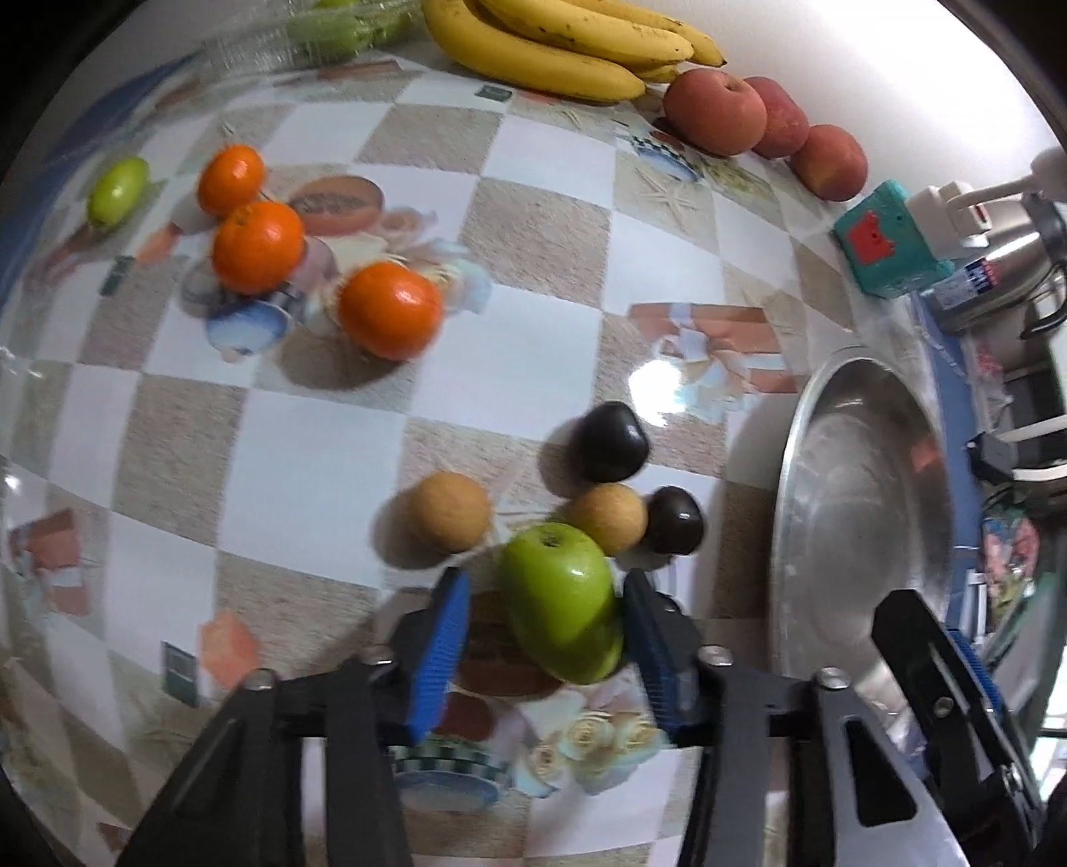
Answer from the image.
The photo places the small round tan fruit at (450, 504) at a depth of 12 cm.
Measured across, the green fruit at (557, 588) comes to 3 cm.
